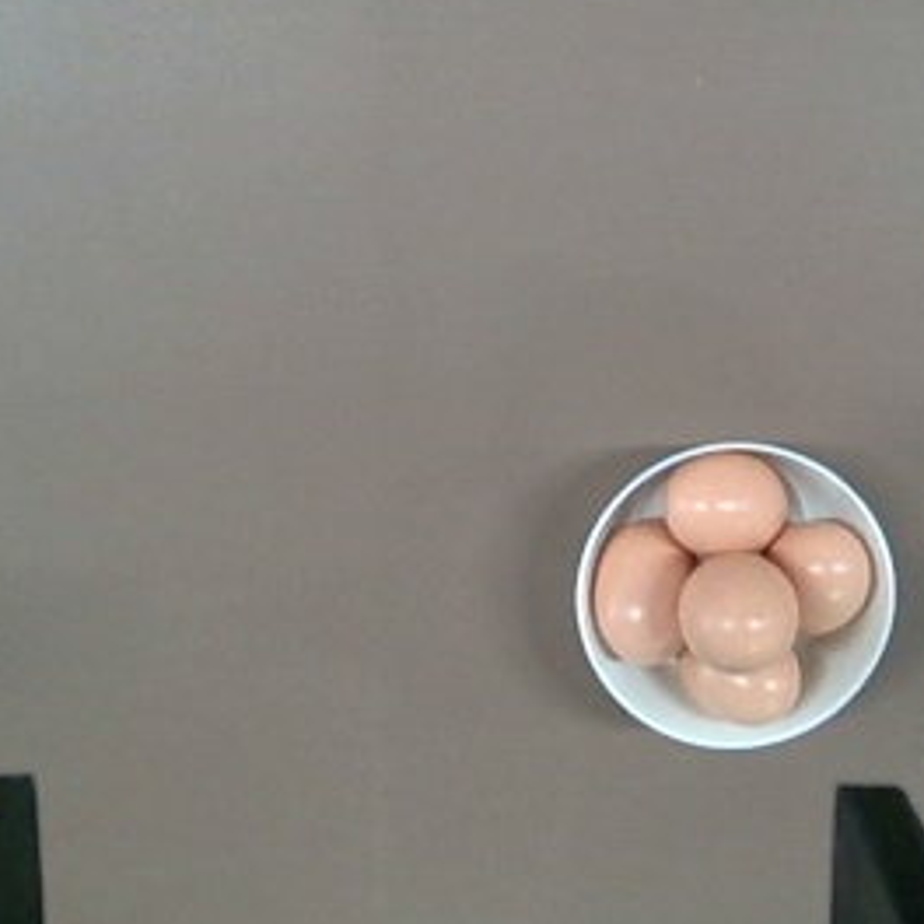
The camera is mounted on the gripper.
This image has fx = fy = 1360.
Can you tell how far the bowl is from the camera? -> roughly 51.6 cm
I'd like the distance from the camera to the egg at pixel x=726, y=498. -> roughly 49.7 cm
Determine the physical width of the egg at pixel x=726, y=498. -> roughly 4.4 cm
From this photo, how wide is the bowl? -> roughly 11.9 cm
